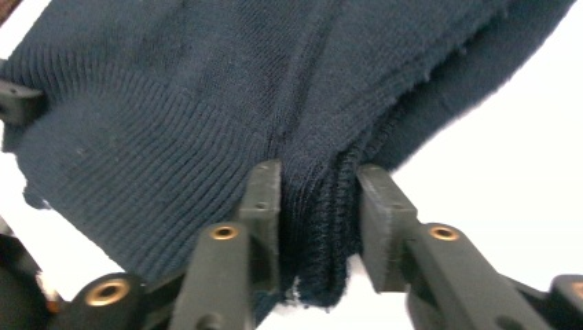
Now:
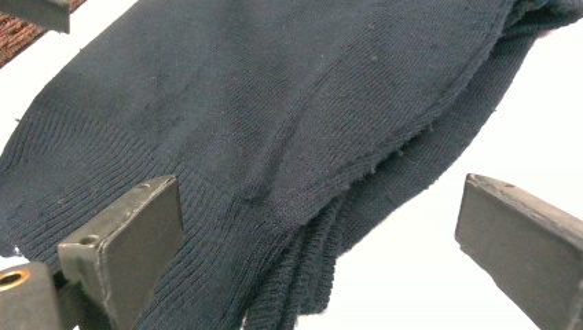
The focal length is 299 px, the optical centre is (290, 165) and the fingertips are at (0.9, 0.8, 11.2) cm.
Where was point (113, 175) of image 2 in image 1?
[130, 121]
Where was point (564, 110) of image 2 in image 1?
out of view
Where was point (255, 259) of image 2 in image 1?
[291, 198]
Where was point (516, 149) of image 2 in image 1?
out of view
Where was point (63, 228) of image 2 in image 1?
[87, 178]
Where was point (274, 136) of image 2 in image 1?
[300, 56]
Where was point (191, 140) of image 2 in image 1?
[208, 74]
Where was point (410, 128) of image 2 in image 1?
[476, 16]
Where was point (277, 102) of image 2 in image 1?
[300, 17]
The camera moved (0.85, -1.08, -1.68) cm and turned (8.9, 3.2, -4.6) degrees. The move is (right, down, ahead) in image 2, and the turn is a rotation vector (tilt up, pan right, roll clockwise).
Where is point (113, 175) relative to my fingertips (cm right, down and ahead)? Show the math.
In image 1: (130, 121)
Lens distortion: small
Without the rotation = (130, 121) rotated by (-8.9, -3.2, 4.6) degrees = (113, 154)
Disparity in y = 154 - 175 = -21 px
Pixels from centre = 154 - 165 = -11 px
Depth = (focal length · move down - pixels from centre · move ahead) / disparity = (299 · (-1.08) - (-11) · (-1.68)) / (-21) = (-322.92 - 18.48) / (-21) = -341.4 / (-21) = 16.3 cm
Right of the camera = (x - centre x) · depth / focal length = (113 - 290) · 16.3 / 299 = -9.6 cm
Down from the camera = (y - centre y) · depth / focal length = (175 - 165) · 16.3 / 299 = 0.5 cm
From the fingertips = (right, down, depth) - fingertips = (-9.6, 0.5, 16.3) - (0.9, 0.8, 11.2) = (-10.5, -0.3, 5.1) cm
Between the fingers? no
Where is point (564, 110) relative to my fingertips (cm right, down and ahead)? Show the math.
In image 1: out of view, so can't triangulate
Depth by eye ≈ 13.6 cm
Right of the camera = (x - centre x) · depth / focal length = (564 - 290) · 13.6 / 299 = 12.5 cm
Down from the camera = (y - centre y) · depth / focal length = (110 - 165) · 13.6 / 299 = -2.5 cm
From the fingertips = (right, down, depth) - fingertips = (12.5, -2.5, 13.6) - (0.9, 0.8, 11.2) = (11.6, -3.3, 2.4) cm
Between the fingers? no
